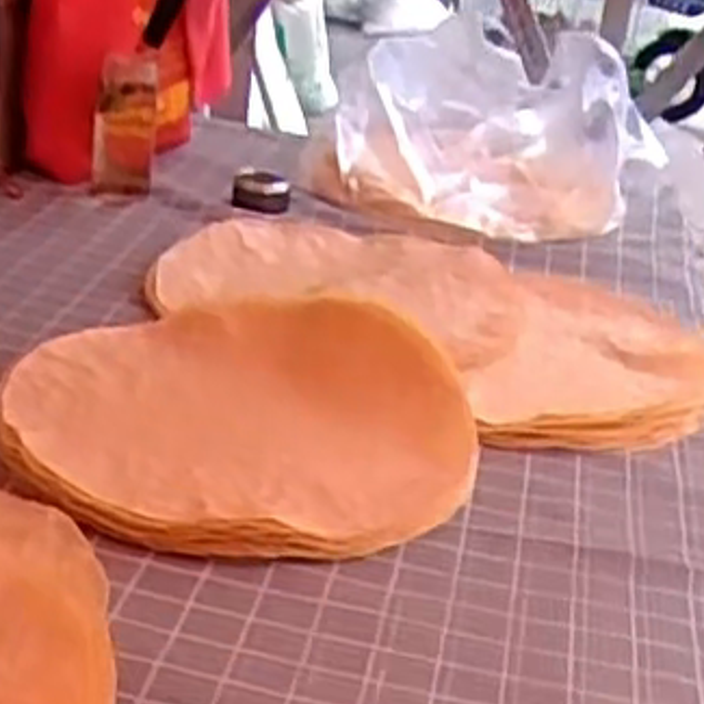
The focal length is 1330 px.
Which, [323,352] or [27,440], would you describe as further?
[323,352]

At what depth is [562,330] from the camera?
51.77 inches

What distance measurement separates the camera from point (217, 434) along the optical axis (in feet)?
3.193

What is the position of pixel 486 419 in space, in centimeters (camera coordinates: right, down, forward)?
(10.7, 5.5, 108.2)

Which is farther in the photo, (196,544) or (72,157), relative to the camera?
(72,157)

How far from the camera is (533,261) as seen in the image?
147.9 centimetres

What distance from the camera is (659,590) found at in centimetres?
89.3

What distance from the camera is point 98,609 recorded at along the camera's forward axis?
2.473 ft

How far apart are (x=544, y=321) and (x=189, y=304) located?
0.354 metres

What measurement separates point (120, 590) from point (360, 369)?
1.136 ft

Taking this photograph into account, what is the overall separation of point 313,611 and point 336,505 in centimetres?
11.0

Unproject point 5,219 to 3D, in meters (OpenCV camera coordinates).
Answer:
(-0.367, -0.140, 1.410)

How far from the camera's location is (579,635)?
83.9 cm

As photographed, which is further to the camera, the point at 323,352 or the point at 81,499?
the point at 323,352

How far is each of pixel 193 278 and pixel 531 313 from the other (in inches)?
13.09

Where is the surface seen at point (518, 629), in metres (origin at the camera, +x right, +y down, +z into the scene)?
(0.105, 0.174, 0.834)

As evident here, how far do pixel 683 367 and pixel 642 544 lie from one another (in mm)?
309

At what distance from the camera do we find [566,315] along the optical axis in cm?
134.5

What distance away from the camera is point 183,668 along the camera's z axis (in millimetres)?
747

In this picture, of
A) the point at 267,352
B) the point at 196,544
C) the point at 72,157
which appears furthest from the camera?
the point at 72,157

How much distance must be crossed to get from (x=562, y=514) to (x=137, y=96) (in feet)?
2.708

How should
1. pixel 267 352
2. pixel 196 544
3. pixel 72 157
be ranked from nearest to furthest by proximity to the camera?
pixel 196 544 < pixel 267 352 < pixel 72 157

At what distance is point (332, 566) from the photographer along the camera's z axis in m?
0.864
